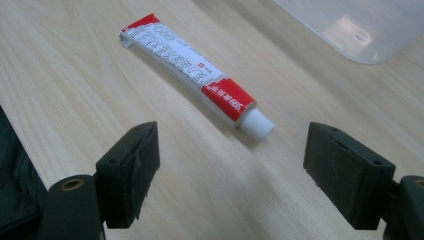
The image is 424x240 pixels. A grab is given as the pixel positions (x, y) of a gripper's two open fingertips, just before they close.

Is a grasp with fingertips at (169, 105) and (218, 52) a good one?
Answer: Yes

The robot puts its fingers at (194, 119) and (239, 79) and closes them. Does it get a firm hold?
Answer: Yes

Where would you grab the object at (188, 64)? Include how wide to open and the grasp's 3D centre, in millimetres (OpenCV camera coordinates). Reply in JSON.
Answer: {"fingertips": [[169, 94], [216, 58]], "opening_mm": 43, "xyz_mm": [-12, -31, 151]}

